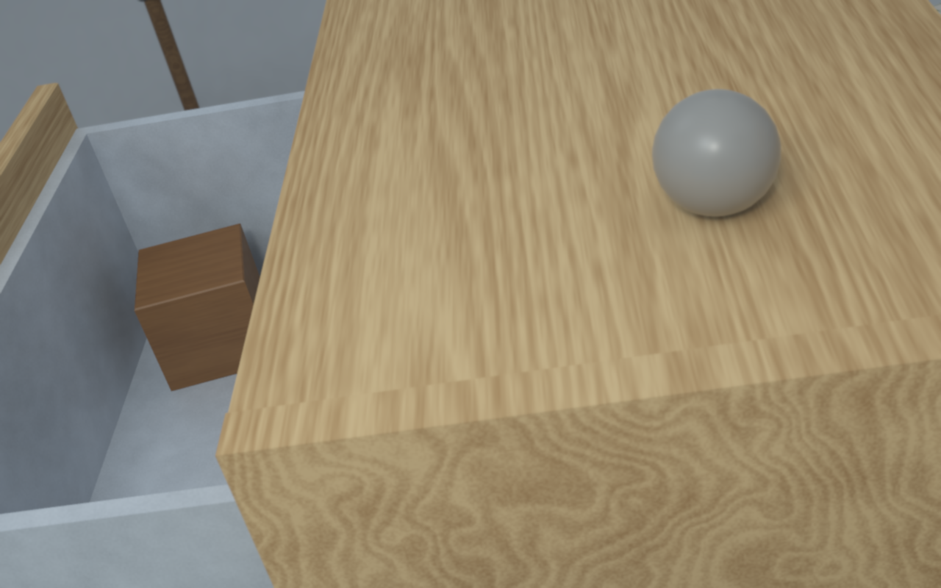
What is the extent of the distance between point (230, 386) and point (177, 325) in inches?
1.76

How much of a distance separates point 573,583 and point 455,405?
0.078 m

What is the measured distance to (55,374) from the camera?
53.0 cm

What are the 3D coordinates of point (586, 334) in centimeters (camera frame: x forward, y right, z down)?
(32.6, 3.4, 1.2)

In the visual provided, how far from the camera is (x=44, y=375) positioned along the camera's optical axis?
0.519 metres

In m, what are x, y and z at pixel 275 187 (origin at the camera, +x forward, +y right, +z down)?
(0.625, -0.109, -0.059)

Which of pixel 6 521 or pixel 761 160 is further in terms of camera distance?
pixel 6 521

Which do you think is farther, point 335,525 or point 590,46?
point 590,46

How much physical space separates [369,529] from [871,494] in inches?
5.77

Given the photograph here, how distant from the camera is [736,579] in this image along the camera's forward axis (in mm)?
347

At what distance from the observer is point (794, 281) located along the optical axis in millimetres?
328

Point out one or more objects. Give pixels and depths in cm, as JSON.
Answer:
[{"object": "cube", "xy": [197, 303], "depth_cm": 57.3}]

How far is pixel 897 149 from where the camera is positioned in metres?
0.373

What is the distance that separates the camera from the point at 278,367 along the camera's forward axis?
33.9 centimetres

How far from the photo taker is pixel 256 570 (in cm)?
38.6

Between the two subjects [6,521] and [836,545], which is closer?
[836,545]

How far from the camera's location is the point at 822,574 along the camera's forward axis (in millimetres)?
345

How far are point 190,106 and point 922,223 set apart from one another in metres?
1.873
